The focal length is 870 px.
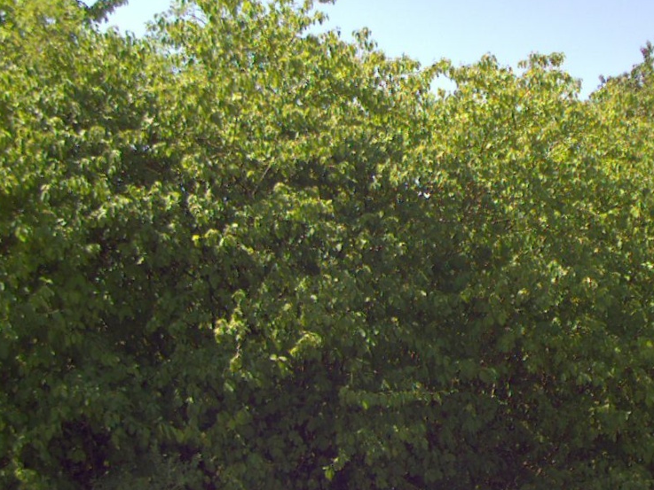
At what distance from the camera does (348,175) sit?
738cm

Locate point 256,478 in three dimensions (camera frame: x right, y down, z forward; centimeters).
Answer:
(-54, 171, 655)

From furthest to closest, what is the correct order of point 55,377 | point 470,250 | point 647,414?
point 647,414, point 470,250, point 55,377

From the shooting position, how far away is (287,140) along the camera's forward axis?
635 cm

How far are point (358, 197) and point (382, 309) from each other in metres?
0.92

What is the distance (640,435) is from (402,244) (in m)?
2.59

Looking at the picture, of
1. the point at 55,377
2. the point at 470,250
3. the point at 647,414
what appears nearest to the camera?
the point at 55,377

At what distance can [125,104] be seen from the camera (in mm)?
6883

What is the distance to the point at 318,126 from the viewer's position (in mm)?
6767

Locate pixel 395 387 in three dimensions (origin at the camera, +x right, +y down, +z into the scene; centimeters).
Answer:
(49, 99, 619)

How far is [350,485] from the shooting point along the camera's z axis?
23.3 ft

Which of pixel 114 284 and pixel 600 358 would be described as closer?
pixel 114 284

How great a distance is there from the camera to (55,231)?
19.3 feet

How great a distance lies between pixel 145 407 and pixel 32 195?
5.23ft

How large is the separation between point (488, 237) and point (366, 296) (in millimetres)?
1137

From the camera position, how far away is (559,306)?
27.1 feet

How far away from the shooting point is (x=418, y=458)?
6773 millimetres

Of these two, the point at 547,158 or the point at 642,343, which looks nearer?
the point at 642,343

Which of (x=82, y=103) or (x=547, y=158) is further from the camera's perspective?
(x=547, y=158)

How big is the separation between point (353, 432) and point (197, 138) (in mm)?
2502

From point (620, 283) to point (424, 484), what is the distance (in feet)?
8.38

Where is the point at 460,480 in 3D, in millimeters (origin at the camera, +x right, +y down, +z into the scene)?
(1204, 2041, 7670)

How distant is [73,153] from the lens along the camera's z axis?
633cm
